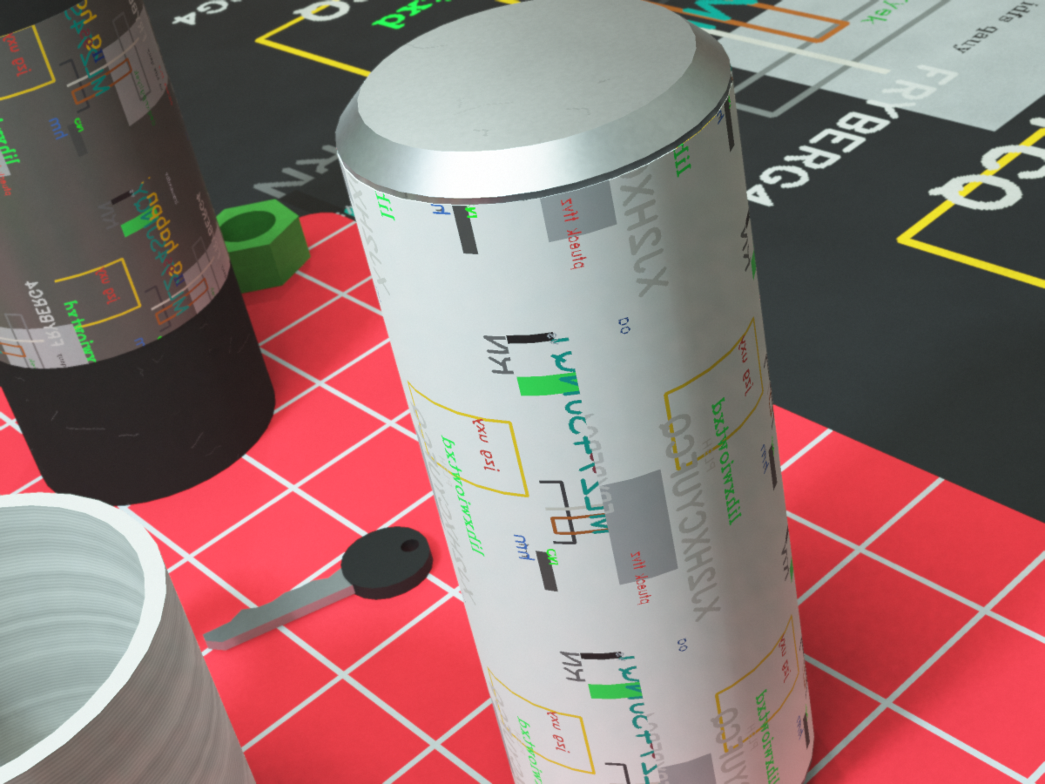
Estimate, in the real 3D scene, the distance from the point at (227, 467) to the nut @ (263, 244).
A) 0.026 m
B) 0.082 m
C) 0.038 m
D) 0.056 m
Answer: B)
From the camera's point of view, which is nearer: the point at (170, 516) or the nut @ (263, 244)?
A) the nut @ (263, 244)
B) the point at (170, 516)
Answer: B)
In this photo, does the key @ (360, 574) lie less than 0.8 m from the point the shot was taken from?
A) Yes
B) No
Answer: A)
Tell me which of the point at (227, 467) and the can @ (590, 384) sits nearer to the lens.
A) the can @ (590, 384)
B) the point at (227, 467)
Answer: A)
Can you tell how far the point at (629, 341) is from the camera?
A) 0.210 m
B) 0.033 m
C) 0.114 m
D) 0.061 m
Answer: A)
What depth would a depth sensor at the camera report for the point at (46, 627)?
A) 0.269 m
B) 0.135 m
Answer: A)
